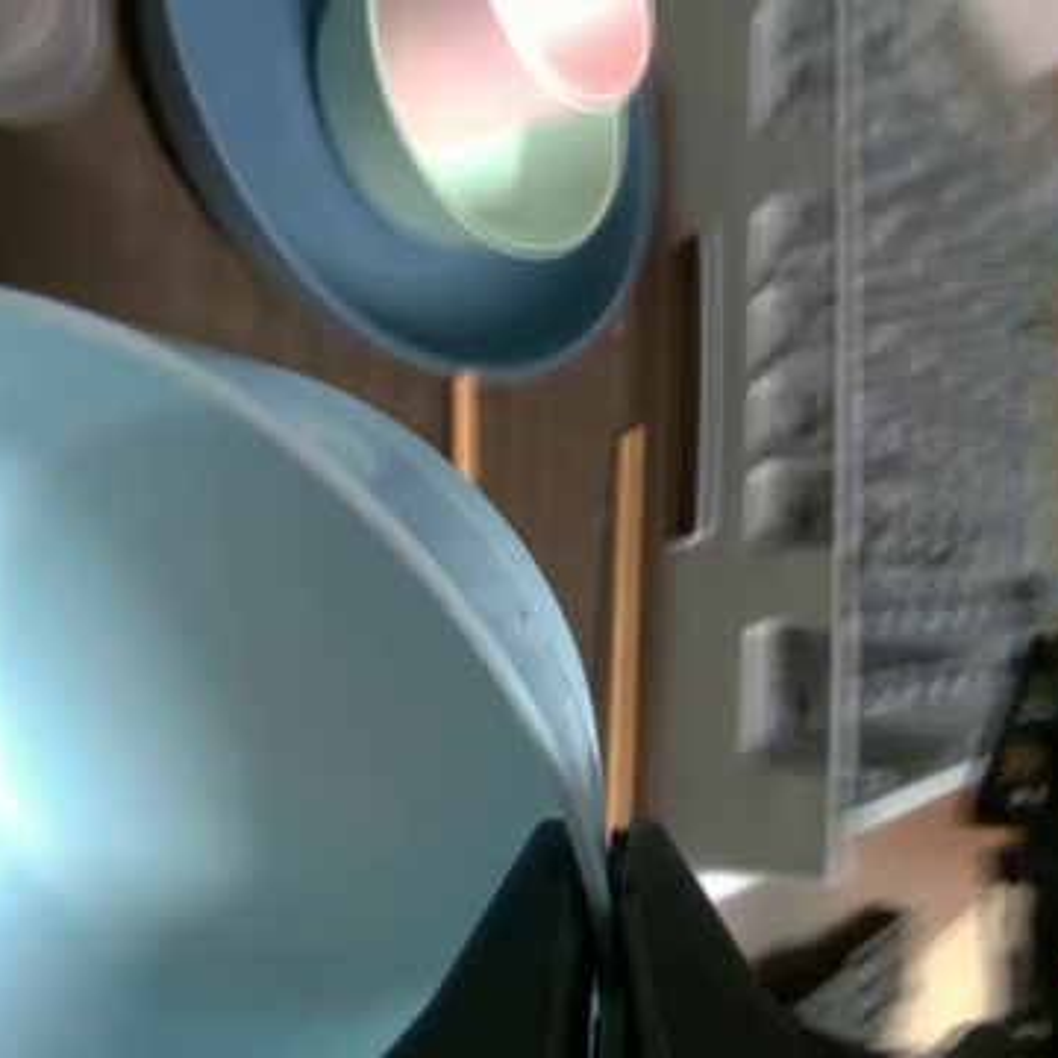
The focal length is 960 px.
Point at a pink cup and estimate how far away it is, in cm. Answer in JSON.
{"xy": [495, 63], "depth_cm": 27.4}
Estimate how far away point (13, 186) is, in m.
0.247
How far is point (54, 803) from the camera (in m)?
0.135
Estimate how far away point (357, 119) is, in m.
0.295
